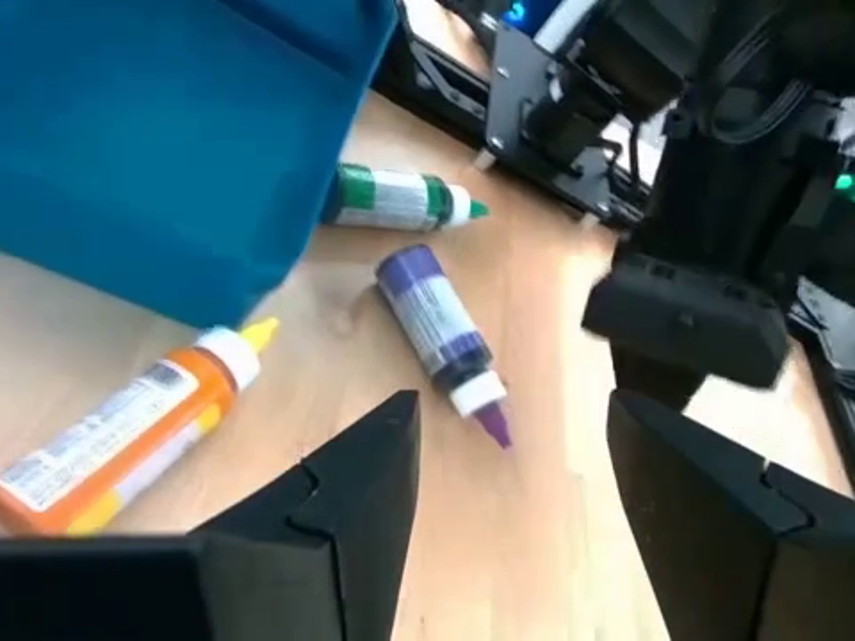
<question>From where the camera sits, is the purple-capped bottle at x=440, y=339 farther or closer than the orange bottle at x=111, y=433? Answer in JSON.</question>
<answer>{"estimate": "farther"}</answer>
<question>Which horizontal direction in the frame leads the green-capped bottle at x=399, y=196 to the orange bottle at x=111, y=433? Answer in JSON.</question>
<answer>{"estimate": "left"}</answer>
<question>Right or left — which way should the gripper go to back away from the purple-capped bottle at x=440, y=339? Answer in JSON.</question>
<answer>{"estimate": "right"}</answer>
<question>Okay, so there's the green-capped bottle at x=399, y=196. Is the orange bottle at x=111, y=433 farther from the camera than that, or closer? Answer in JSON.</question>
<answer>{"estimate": "closer"}</answer>
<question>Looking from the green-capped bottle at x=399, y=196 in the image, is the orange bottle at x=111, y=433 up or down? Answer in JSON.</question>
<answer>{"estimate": "down"}</answer>
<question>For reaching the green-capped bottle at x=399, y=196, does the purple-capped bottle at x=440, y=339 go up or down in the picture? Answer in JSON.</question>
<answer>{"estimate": "up"}</answer>
